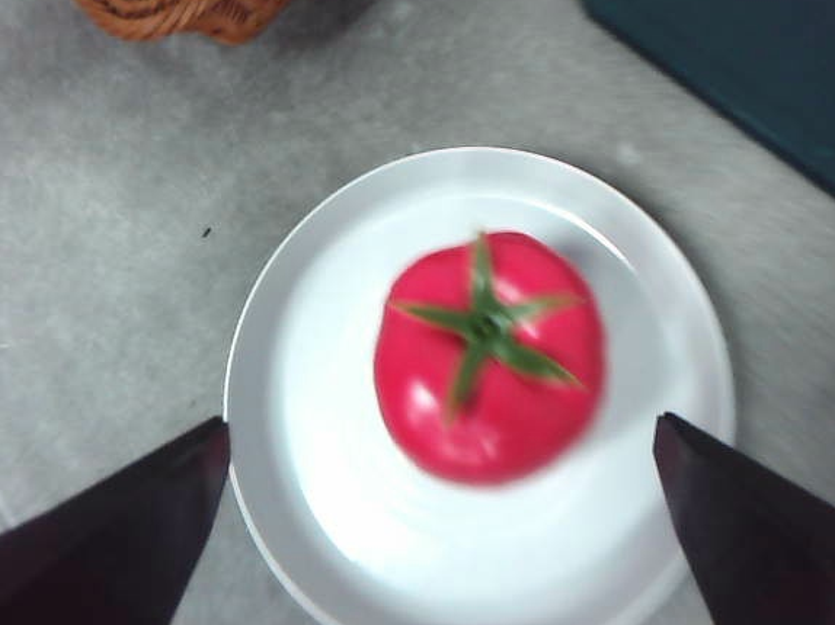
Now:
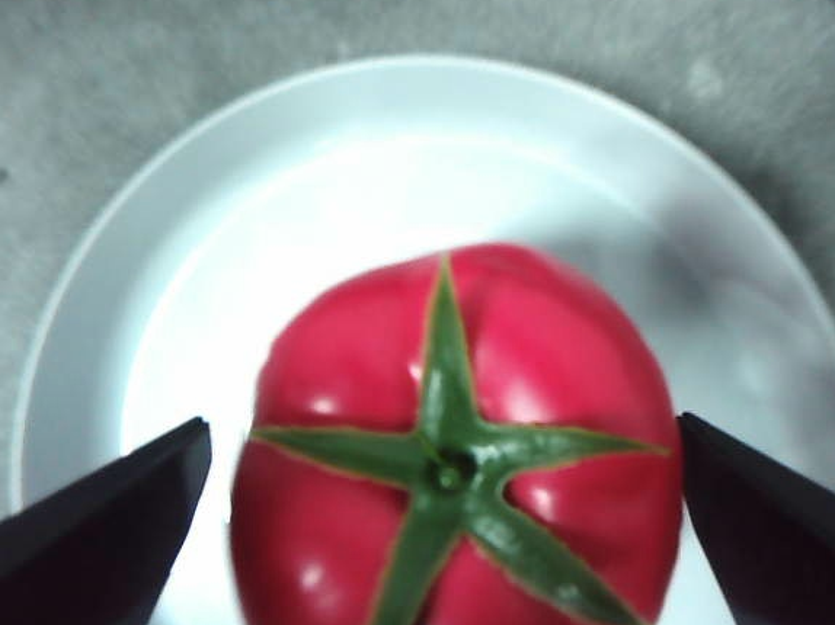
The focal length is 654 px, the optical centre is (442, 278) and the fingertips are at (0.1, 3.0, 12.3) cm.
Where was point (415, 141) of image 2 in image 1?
[459, 195]
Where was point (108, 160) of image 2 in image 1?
[274, 219]
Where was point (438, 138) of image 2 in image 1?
[473, 193]
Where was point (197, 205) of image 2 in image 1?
[332, 239]
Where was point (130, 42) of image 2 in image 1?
[288, 150]
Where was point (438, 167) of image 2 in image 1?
[473, 209]
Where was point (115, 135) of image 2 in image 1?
[279, 205]
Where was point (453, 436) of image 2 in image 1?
[486, 313]
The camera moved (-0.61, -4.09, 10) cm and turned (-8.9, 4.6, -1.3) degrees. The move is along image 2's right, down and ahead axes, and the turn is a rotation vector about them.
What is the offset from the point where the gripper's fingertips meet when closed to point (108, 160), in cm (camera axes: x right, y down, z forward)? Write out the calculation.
Same point in image 1: (274, 219)
Lens distortion: small
With the camera's turn undone = (274, 219) rotated by (8.9, -4.6, 1.3) degrees = (214, 107)
Parallax in x = 214 - 108 = 106 px
Pixels from centre = 214 - 442 = -228 px
Depth = (focal length × move right - pixels from centre × move ahead) / parallax = (654 × (-0.61) - (-228) × 10) / 106 = (-398.94 - (-2280)) / 106 = 1881.06 / 106 = 17.7 cm
Right of the camera = (x - centre x) × depth / focal length = (108 - 442) × 17.7 / 654 = -9.0 cm
Down from the camera = (y - centre y) × depth / focal length = (160 - 278) × 17.7 / 654 = -3.2 cm
From the fingertips = (right, down, depth) - fingertips = (-9.0, -3.2, 17.7) - (0.1, 3.0, 12.3) = (-9.1, -6.2, 5.4) cm
Would closing now pinch that exact spot? no
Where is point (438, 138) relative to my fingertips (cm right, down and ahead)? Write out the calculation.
Same point in image 1: (473, 193)
Lens distortion: small
With the camera's turn undone = (473, 193) rotated by (8.9, -4.6, 1.3) degrees = (424, 87)
Parallax in y = 87 - 138 = -51 px
Pixels from centre = 87 - 278 = -191 px
Depth = (focal length × move down - pixels from centre × move ahead) / parallax = (654 × (-4.09) - (-191) × 10) / (-51) = (-2674.86 - (-1910)) / (-51) = -764.86 / (-51) = 15.0 cm
Right of the camera = (x - centre x) × depth / focal length = (438 - 442) × 15.0 / 654 = -0.1 cm
Down from the camera = (y - centre y) × depth / focal length = (138 - 278) × 15.0 / 654 = -3.2 cm
From the fingertips = (right, down, depth) - fingertips = (-0.1, -3.2, 15.0) - (0.1, 3.0, 12.3) = (-0.2, -6.2, 2.7) cm
Would closing now pinch that exact spot? no
